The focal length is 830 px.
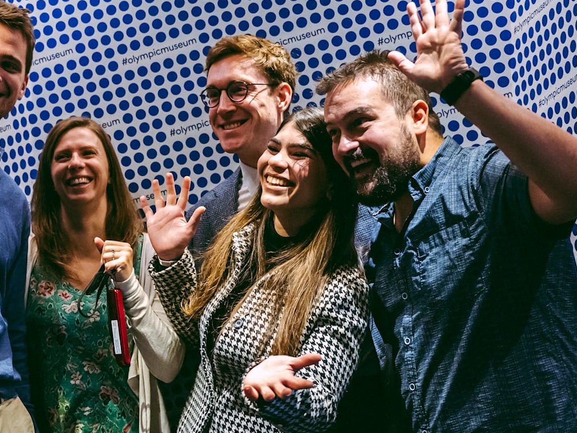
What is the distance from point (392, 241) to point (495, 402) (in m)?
0.58

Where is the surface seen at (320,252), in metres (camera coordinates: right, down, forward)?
(0.10, 0.12, 2.80)

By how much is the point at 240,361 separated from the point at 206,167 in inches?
55.3

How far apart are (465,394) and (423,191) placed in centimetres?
61

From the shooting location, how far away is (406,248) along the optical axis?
2.61 metres

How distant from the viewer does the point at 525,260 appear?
7.99 ft

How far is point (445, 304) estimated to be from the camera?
8.15ft

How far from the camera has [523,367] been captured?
2404 millimetres

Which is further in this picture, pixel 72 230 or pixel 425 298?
pixel 72 230

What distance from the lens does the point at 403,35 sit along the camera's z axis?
389cm

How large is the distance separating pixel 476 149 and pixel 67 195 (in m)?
1.64

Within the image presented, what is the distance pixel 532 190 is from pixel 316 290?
29.9 inches

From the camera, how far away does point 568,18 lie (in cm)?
351

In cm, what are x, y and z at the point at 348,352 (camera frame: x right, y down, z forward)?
(18, 42, 267)

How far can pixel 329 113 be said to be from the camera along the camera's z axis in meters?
2.79

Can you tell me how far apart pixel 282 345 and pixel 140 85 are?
69.9 inches

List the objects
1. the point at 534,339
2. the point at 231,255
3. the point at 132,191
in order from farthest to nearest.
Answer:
the point at 132,191 > the point at 231,255 > the point at 534,339

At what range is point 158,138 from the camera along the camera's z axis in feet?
12.8

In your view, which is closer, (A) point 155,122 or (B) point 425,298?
(B) point 425,298

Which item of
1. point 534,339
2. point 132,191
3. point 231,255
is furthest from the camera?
point 132,191

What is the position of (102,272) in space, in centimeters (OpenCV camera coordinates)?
(-74, 23, 326)

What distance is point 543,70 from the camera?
146 inches

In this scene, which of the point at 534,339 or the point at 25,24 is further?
the point at 25,24
